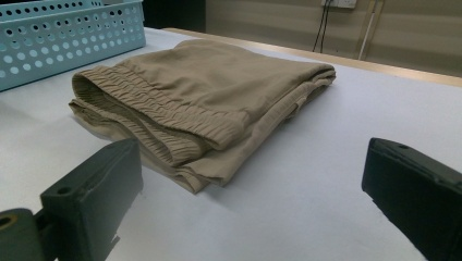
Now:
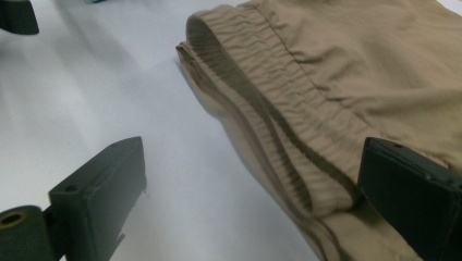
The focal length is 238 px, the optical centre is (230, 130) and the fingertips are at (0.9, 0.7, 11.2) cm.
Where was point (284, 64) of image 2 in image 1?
[147, 91]
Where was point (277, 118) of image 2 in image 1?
[143, 117]
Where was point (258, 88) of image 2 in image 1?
[126, 103]
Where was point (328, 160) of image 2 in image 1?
[177, 128]
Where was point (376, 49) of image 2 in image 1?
[214, 77]
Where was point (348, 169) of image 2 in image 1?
[190, 128]
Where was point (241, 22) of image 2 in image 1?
[111, 72]
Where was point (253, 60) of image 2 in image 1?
[122, 90]
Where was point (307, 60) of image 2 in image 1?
[164, 87]
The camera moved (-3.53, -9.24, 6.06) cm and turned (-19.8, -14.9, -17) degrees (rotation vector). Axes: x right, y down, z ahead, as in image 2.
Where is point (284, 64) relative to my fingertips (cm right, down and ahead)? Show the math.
Match in image 1: (147, 91)
Lens distortion: small
With the camera's turn undone = (147, 91) rotated by (19.8, 14.9, 17) degrees = (234, -14)
Shift in y = -14 − 64 = -78 px
Pixels from centre = -14 − 130 = -144 px
Depth = (focal length × move down − pixels from centre × move ahead) / shift = (238 × (-9.24) − (-144) × 6.06) / (-78) = (-2199.12 − (-872.64)) / (-78) = -1326.48 / (-78) = 17.0 cm
Right of the camera = (x − centre x) × depth / focal length = (284 − 230) × 17.0 / 238 = 3.9 cm
Down from the camera = (y − centre y) × depth / focal length = (64 − 130) × 17.0 / 238 = -4.7 cm
Offset = (right, down, depth) − fingertips = (3.9, -4.7, 17.0) − (0.9, 0.7, 11.2) = (3.0, -5.4, 5.8) cm
Between the fingers? no
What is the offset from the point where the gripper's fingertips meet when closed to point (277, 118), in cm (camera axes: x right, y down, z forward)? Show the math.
Match in image 1: (143, 117)
Lens distortion: small
With the camera's turn undone = (143, 117) rotated by (19.8, 14.9, 17) degrees = (223, 16)
Shift in y = 16 − 118 = -102 px
Pixels from centre = 16 − 130 = -114 px
Depth = (focal length × move down − pixels from centre × move ahead) / shift = (238 × (-9.24) − (-114) × 6.06) / (-102) = (-2199.12 − (-690.84)) / (-102) = -1508.28 / (-102) = 14.8 cm
Right of the camera = (x − centre x) × depth / focal length = (277 − 230) × 14.8 / 238 = 2.9 cm
Down from the camera = (y − centre y) × depth / focal length = (118 − 130) × 14.8 / 238 = -0.7 cm
Offset = (right, down, depth) − fingertips = (2.9, -0.7, 14.8) − (0.9, 0.7, 11.2) = (2.0, -1.4, 3.6) cm
Between the fingers? no
